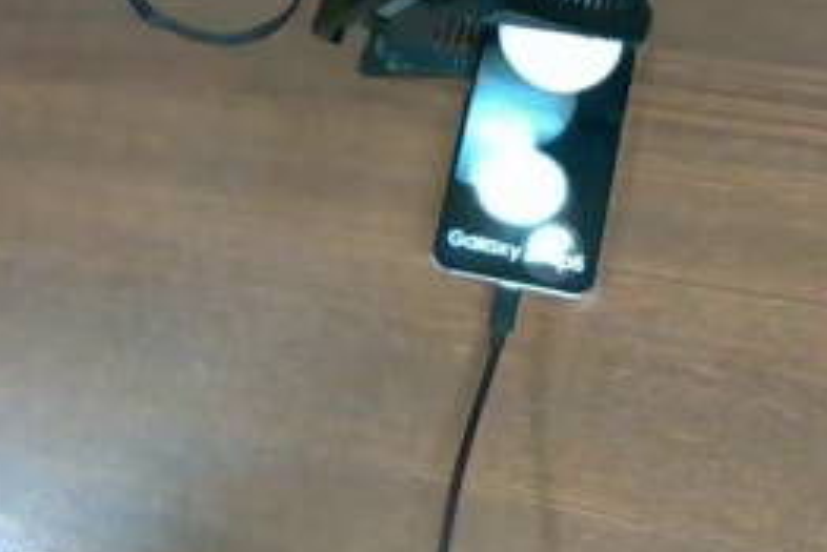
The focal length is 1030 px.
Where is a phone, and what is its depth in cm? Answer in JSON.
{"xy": [522, 231], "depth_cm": 46.4}
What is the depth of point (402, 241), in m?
0.48
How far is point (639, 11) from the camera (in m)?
0.41
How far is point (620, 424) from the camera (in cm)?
43.2
